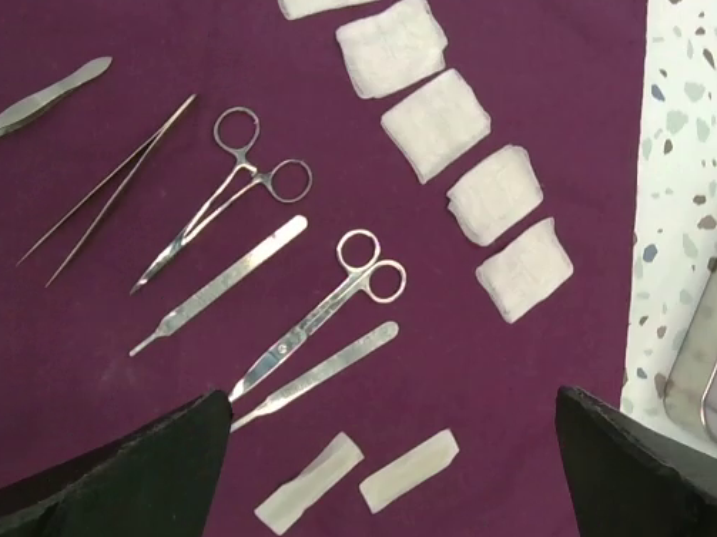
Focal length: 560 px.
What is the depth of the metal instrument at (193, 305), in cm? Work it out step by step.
Real size ≈ 12.6 cm
Edges: (130, 355), (305, 218)
Size in pixels = sqrt((305 - 130)^2 + (355 - 218)^2) = 222 px
Depth = focal length * real size / size in pixels = 560 * 12.6 / 222 = 31.8 cm
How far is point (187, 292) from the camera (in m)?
0.32
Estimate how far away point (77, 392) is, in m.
0.30
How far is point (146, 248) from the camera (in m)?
0.31
